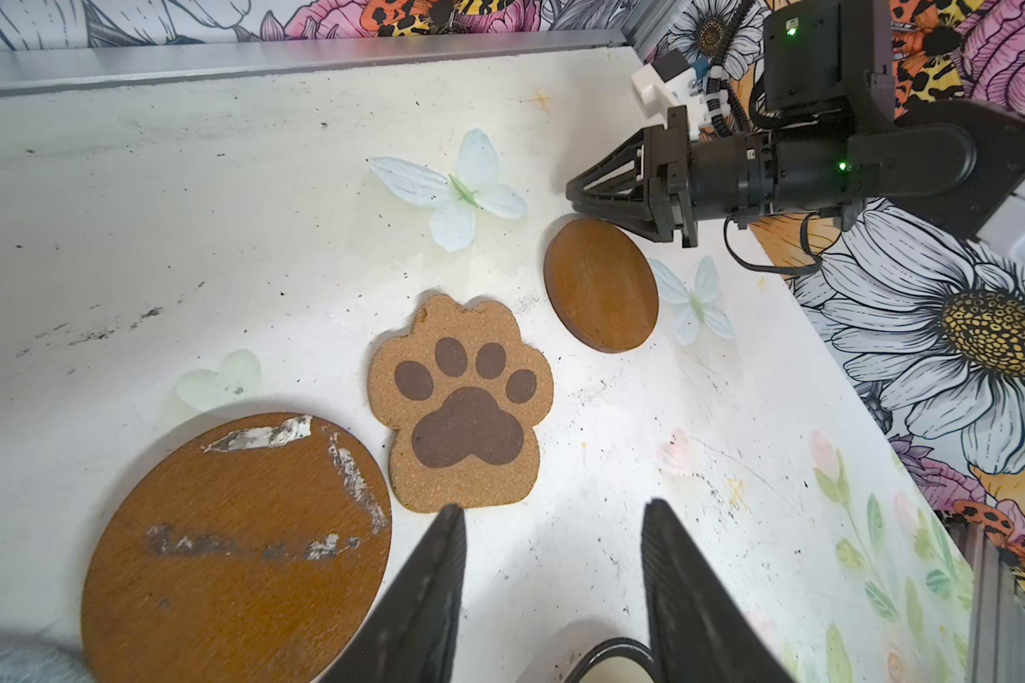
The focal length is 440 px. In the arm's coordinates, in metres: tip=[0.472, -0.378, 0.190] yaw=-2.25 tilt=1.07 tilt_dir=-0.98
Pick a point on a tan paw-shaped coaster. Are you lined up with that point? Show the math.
Tan paw-shaped coaster: pixel (463, 400)
Going straight down, the gripper lands at: (395, 546)
Gap right in the image: about 0.029 m
Gap up in the image: about 0.072 m
Image right, in the arm's axes = (cos(yaw), sin(yaw)) = (cos(-2.25), sin(-2.25)) = (-0.628, -0.778)
Image up, in the arm's axes = (-sin(yaw), cos(yaw)) = (0.778, -0.628)
Move = gap right * image right + gap up * image up = 0.029 * (-0.628, -0.778) + 0.072 * (0.778, -0.628) = (0.038, -0.068) m
Goal = tip + move = (0.472, -0.378) + (0.038, -0.068) = (0.510, -0.446) m
Length of the move = sqrt(0.038^2 + (-0.068)^2) = 0.078 m
Lined up (within 0.02 m)? 0.078 >= 0.02, so no
